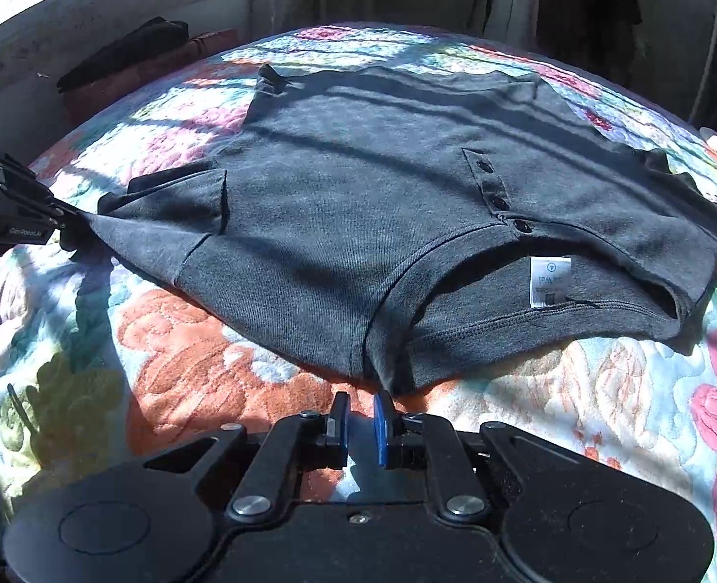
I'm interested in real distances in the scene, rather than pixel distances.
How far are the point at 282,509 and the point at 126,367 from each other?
0.496 feet

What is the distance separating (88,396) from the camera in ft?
0.487

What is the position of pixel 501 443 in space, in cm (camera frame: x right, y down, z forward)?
(3.4, 3.5, 7.6)

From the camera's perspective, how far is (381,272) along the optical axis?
198mm

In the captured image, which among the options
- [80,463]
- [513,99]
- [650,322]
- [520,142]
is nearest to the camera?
[80,463]

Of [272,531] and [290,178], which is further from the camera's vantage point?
[290,178]

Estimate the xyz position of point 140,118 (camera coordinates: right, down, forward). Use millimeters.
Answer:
(-334, -275, 442)

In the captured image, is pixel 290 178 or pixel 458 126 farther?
pixel 458 126

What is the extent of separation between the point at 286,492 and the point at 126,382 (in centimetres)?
14.2

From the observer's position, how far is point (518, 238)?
21.5 centimetres

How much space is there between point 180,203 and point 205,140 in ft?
0.469

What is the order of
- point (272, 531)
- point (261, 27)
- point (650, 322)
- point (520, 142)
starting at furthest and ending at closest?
point (261, 27), point (520, 142), point (650, 322), point (272, 531)

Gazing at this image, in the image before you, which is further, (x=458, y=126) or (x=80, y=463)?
(x=458, y=126)

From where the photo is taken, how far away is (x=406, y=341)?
178 mm

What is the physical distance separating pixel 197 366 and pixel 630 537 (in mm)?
175

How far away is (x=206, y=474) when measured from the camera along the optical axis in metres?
0.061

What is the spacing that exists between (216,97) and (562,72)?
65.8 cm

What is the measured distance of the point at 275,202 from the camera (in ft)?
0.808

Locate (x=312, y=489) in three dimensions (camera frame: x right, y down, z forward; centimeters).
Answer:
(-1.8, 7.7, 12.5)

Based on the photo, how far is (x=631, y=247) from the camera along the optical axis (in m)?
0.213

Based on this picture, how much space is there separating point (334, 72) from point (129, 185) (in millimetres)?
332

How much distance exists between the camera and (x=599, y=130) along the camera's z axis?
1.218 ft

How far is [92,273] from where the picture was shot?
21.2cm
